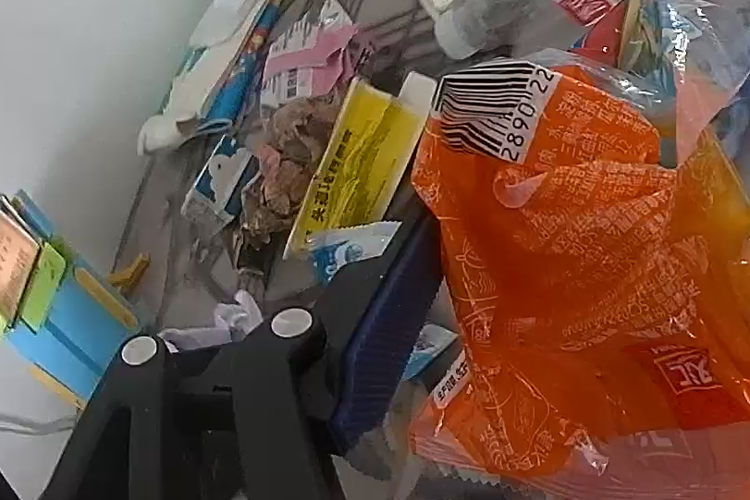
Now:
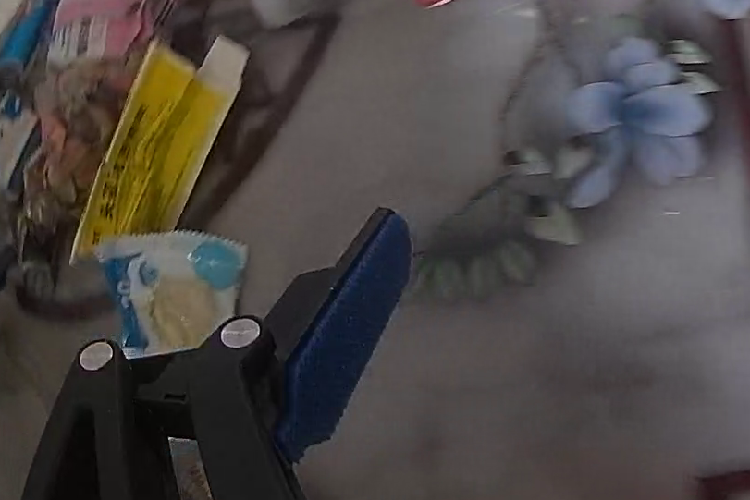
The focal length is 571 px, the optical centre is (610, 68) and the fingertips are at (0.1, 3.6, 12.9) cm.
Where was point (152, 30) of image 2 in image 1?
[352, 72]
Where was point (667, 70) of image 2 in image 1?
out of view
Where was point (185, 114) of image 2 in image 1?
[386, 132]
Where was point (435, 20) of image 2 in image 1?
[590, 35]
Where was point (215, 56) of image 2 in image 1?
[409, 87]
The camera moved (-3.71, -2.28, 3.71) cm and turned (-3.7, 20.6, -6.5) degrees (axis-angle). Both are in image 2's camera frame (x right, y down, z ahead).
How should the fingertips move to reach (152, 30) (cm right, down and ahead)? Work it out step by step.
In image 1: (352, 72)
Lens distortion: too large to triangulate
Estimated depth ≈ 21.2 cm
Right of the camera ≈ -22.4 cm
Down from the camera ≈ -1.9 cm
From the fingertips = (right, down, depth) − fingertips = (-22.4, -1.9, 21.2) − (0.1, 3.6, 12.9) = (-22.5, -5.5, 8.3) cm
Is that point where the fingertips would close? no
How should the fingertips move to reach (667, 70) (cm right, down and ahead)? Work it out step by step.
In image 1: out of view, so can't triangulate
Estimated depth ≈ 23.0 cm
Right of the camera = (x − centre x) × depth / focal length = (667 − 610) × 23.0 / 571 = 2.3 cm
Down from the camera = (y − centre y) × depth / focal length = (70 − 68) × 23.0 / 571 = 0.1 cm
From the fingertips = (right, down, depth) − fingertips = (2.3, 0.1, 23.0) − (0.1, 3.6, 12.9) = (2.2, -3.5, 10.1) cm
Is that point where the fingertips would close? no
